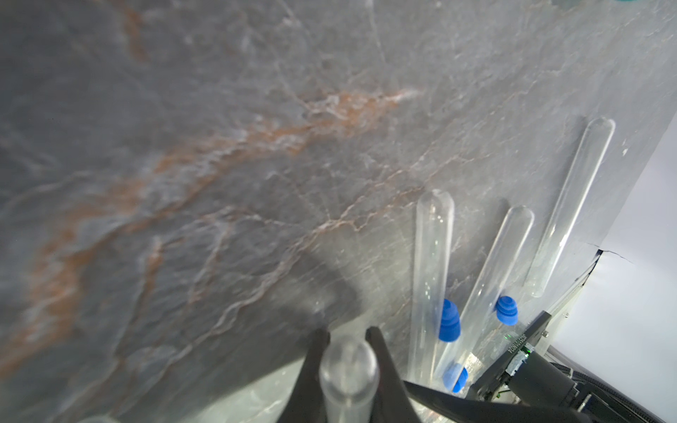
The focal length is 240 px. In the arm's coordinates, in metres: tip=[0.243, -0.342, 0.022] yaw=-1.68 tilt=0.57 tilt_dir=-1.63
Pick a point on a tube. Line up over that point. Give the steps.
Tube: at (600, 128)
Spot straight below the gripper: (335, 334)
Error right in the image ≈ 0.194 m
Error up in the image ≈ 0.065 m
Image right, in the arm's axes = (cos(yaw), sin(yaw)) = (cos(-1.68), sin(-1.68)) = (-0.109, -0.994)
Image up, in the arm's axes = (-sin(yaw), cos(yaw)) = (0.994, -0.109)
Move = error right * image right + error up * image up = 0.194 * (-0.109, -0.994) + 0.065 * (0.994, -0.109) = (0.043, -0.200) m
Goal = tip + move = (0.243, -0.342) + (0.043, -0.200) = (0.286, -0.542) m
Distance to move = sqrt(0.043^2 + (-0.200)^2) = 0.205 m
Lined up before moving (within 0.02 m)? 0.205 >= 0.02, so no
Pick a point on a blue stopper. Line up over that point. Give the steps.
Blue stopper: at (506, 306)
Spot straight below the gripper: (335, 334)
Error right in the image ≈ 0.157 m
Error up in the image ≈ -0.065 m, ignoring height (the point only appears above the landing spot because of the viewpoint)
Image right, in the arm's axes = (cos(yaw), sin(yaw)) = (cos(-1.68), sin(-1.68)) = (-0.109, -0.994)
Image up, in the arm's axes = (-sin(yaw), cos(yaw)) = (0.994, -0.109)
Move = error right * image right + error up * image up = 0.157 * (-0.109, -0.994) + (-0.065) * (0.994, -0.109) = (-0.082, -0.149) m
Goal = tip + move = (0.243, -0.342) + (-0.082, -0.149) = (0.161, -0.491) m
Distance to move = sqrt((-0.082)^2 + (-0.149)^2) = 0.170 m
Lined up before moving (within 0.02 m)? 0.170 >= 0.02, so no
